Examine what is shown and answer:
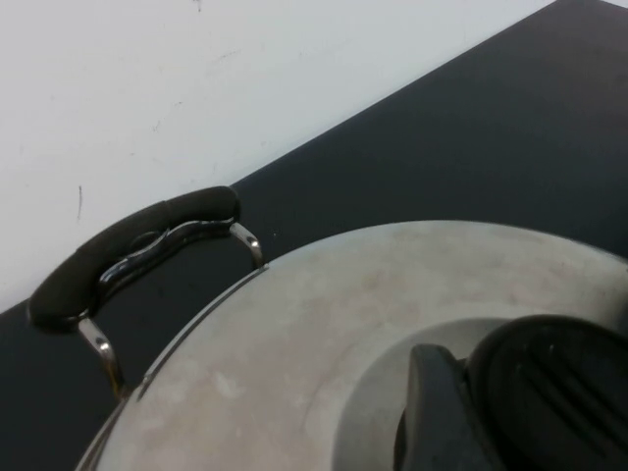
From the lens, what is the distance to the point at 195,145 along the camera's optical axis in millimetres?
411

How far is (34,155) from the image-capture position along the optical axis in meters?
0.341

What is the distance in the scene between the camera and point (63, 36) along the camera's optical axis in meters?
0.316

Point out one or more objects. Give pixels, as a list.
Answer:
- lid [314, 344]
- pot handle [128, 245]
- knob [560, 392]

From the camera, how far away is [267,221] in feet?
1.393

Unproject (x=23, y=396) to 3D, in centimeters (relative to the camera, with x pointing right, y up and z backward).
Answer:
(-16.8, -9.0, -34.9)

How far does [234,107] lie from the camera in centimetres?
41.5

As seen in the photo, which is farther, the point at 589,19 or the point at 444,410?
the point at 589,19

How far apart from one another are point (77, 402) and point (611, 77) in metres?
0.522

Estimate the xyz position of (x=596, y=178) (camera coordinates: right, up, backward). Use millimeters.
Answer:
(215, 49, -450)

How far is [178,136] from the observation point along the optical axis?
0.398 metres

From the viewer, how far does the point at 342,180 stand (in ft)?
1.492

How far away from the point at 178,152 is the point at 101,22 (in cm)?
10.2

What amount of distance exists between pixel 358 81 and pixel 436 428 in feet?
1.428

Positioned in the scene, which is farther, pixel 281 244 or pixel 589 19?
pixel 589 19

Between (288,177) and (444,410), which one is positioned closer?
(444,410)

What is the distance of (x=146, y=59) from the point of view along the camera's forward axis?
35.3cm

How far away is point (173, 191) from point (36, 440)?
0.179 metres
